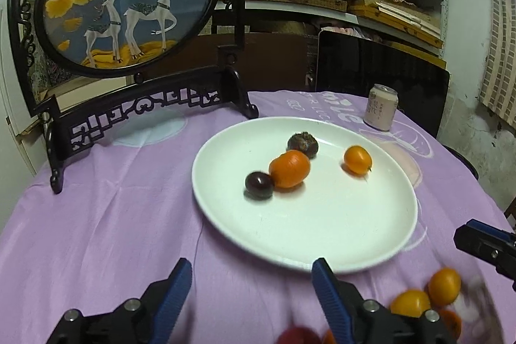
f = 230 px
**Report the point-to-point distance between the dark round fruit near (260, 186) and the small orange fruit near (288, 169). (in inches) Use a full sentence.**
The distance of the dark round fruit near (260, 186) from the small orange fruit near (288, 169) is about 1.3 inches.

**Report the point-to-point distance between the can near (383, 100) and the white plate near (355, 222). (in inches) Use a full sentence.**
The distance of the can near (383, 100) from the white plate near (355, 222) is about 12.1 inches.

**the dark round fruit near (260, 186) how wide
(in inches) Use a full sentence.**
The width of the dark round fruit near (260, 186) is 1.2 inches.

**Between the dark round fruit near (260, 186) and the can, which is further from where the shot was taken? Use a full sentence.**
Looking at the can and the dark round fruit near (260, 186), the one further back is the can.

